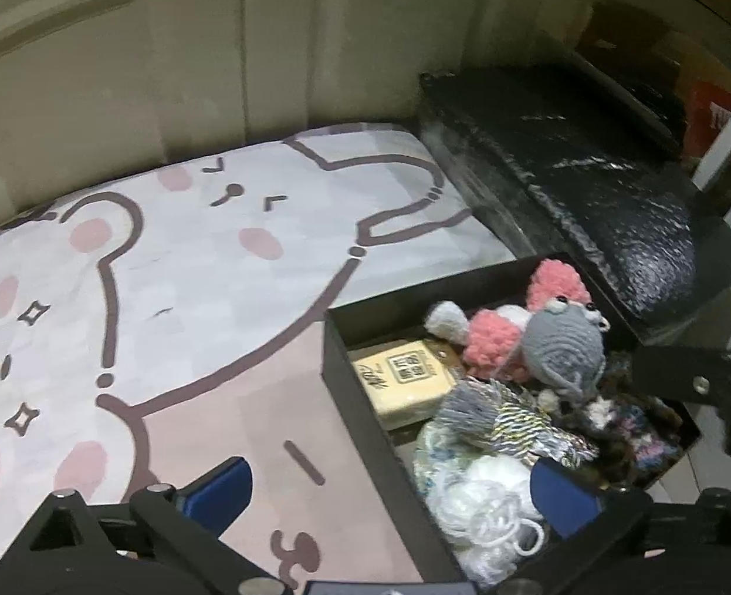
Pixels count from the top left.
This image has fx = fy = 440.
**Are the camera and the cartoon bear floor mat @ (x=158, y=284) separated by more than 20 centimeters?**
Yes

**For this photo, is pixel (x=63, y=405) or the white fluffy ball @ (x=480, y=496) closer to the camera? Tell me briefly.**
The white fluffy ball @ (x=480, y=496).

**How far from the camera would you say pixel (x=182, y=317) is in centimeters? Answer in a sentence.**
It's about 31.2 centimeters away.

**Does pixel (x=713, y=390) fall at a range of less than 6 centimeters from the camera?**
No

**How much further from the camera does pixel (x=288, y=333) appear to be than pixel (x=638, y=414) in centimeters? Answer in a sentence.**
That's about 9.9 centimeters.

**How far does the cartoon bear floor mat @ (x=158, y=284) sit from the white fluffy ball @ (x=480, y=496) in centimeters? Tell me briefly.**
Straight line: 28.7 centimeters.

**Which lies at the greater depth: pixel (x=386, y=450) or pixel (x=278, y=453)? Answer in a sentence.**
It would be pixel (x=278, y=453).

